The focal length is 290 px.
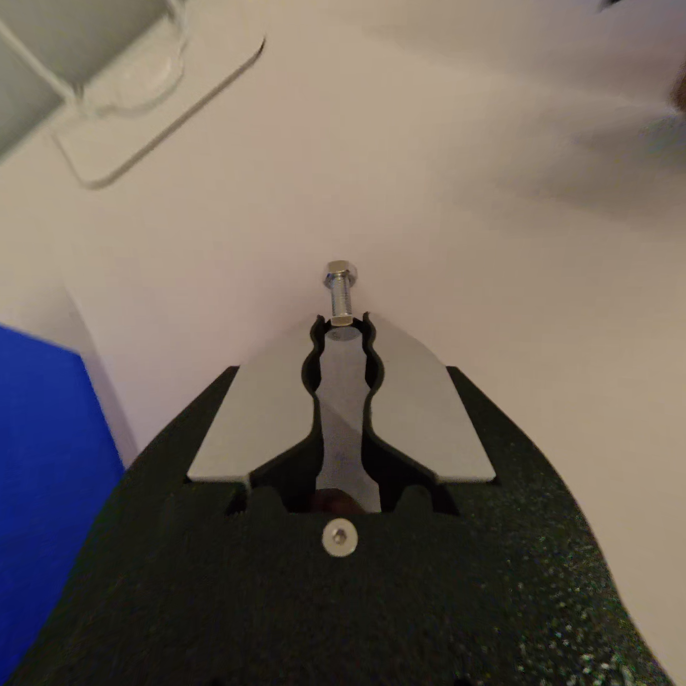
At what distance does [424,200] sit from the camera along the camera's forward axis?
179 mm

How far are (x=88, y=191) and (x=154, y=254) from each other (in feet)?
0.42

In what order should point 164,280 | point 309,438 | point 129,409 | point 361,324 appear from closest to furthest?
point 309,438 → point 361,324 → point 129,409 → point 164,280

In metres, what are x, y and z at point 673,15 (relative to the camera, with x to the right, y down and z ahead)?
(0.202, -0.200, 0.176)

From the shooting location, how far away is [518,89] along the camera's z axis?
0.19 m

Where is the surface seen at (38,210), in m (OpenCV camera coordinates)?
(-0.298, -0.130, 0.282)

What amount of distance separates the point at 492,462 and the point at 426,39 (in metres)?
0.31

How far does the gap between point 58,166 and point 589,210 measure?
465 mm

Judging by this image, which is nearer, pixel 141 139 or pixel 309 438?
pixel 309 438

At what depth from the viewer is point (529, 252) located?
0.15 m

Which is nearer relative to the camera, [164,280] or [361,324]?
[361,324]

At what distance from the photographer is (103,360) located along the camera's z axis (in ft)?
0.66

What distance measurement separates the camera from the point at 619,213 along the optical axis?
148 millimetres

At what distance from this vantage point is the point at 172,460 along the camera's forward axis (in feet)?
0.22

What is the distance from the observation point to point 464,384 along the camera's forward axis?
90 mm

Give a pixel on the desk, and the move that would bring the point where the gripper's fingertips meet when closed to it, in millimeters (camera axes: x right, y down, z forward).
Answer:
[464, 278], offset (66, -25, 13)

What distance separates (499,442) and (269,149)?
0.842ft

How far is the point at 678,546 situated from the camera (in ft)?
0.34

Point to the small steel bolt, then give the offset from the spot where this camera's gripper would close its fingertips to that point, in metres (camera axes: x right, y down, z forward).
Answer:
(340, 297), offset (-0.001, -0.012, -0.005)
